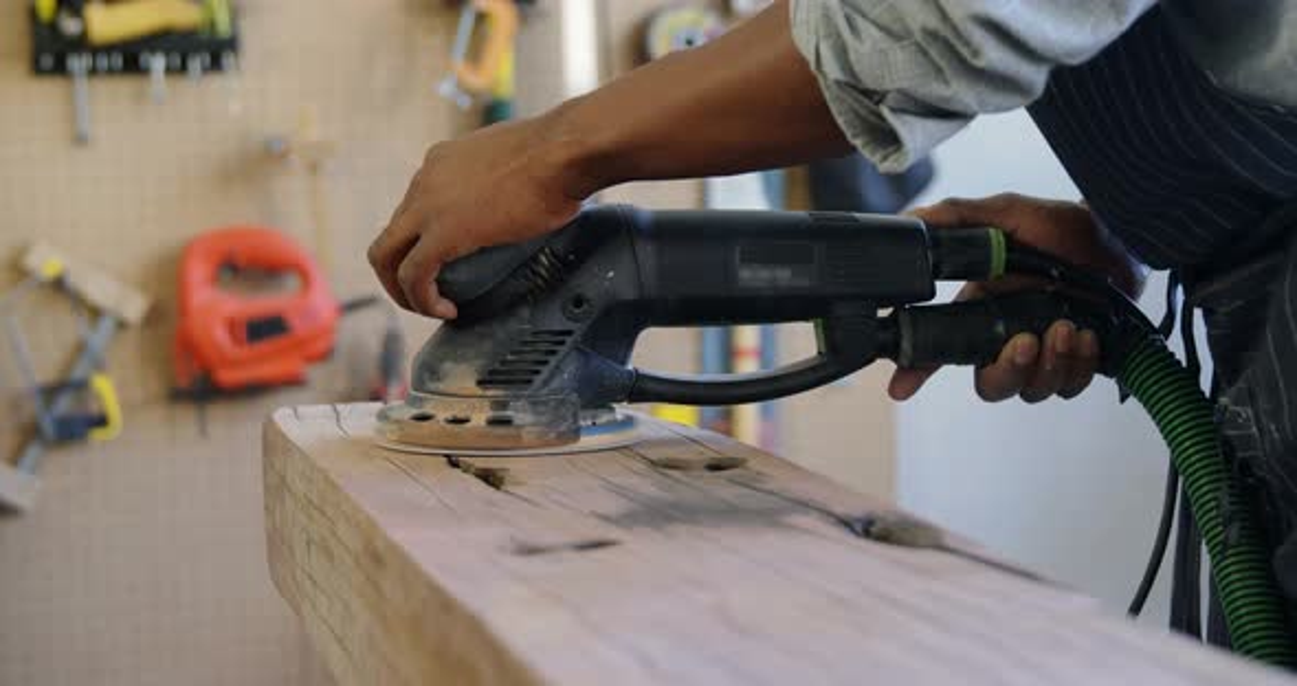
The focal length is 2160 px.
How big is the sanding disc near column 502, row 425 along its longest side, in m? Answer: 0.15 m
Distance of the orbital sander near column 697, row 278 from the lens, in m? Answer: 1.28 m
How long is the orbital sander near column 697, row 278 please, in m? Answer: 0.41 m
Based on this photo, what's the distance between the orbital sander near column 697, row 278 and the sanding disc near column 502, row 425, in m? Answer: 0.15 m
